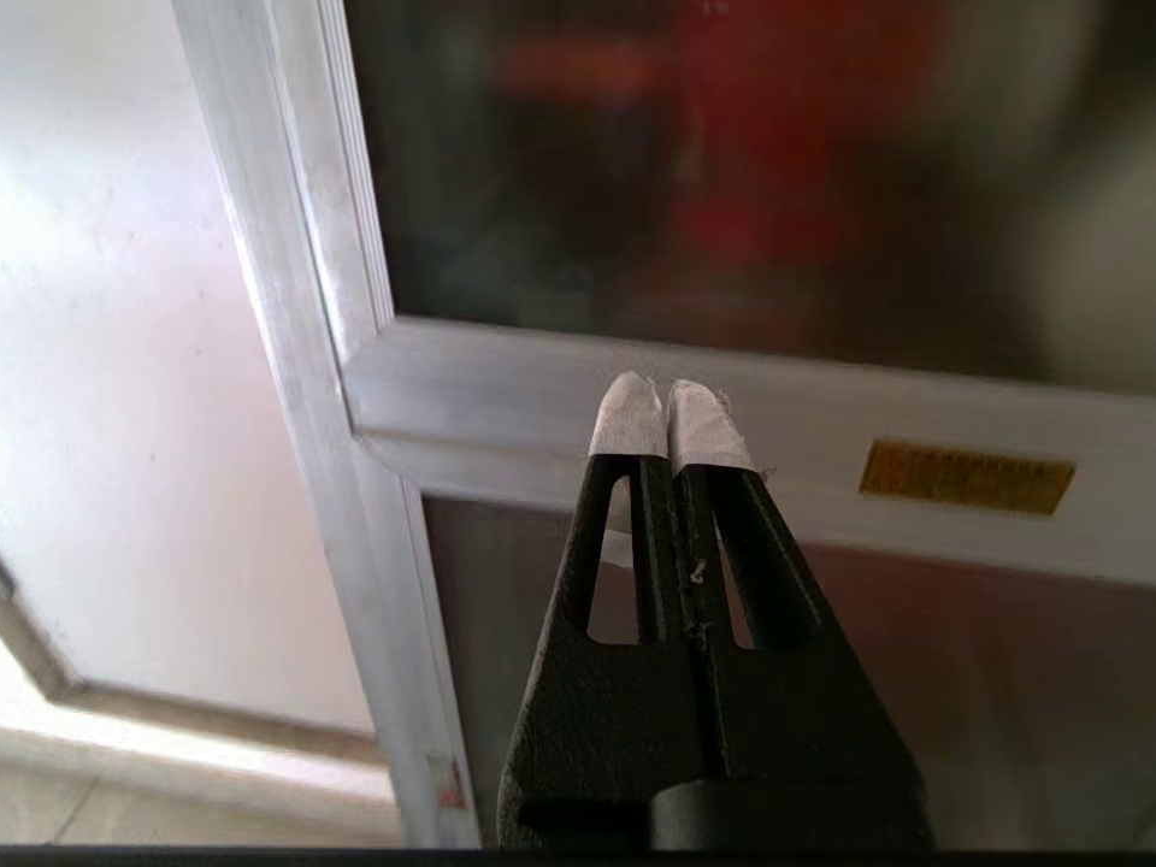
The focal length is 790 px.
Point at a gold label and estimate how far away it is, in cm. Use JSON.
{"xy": [967, 477], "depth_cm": 35.6}
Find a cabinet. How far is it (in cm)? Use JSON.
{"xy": [330, 359], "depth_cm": 39.3}
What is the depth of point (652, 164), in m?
0.303
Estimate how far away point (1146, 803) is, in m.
0.477
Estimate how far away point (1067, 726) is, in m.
0.448
